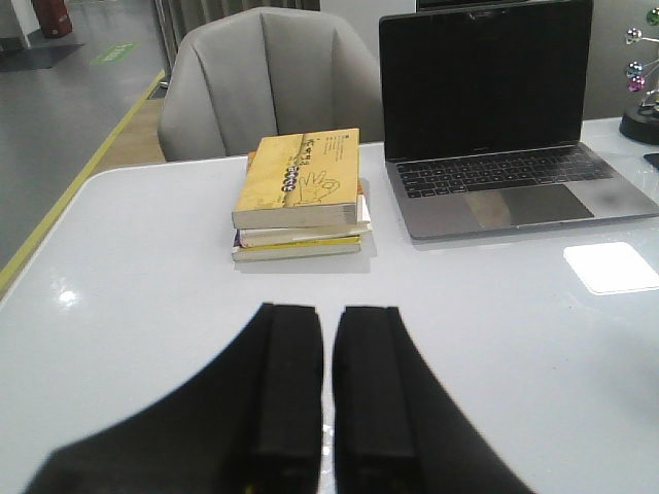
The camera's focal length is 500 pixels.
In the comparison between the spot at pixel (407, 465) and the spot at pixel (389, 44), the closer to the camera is the spot at pixel (407, 465).
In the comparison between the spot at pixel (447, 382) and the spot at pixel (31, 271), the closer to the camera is the spot at pixel (447, 382).
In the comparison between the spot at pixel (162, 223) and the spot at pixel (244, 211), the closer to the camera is the spot at pixel (244, 211).
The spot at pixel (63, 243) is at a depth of 0.670 metres.
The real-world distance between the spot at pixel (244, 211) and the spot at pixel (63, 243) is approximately 0.271 metres.
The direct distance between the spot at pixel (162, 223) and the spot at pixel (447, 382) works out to 0.440 metres.
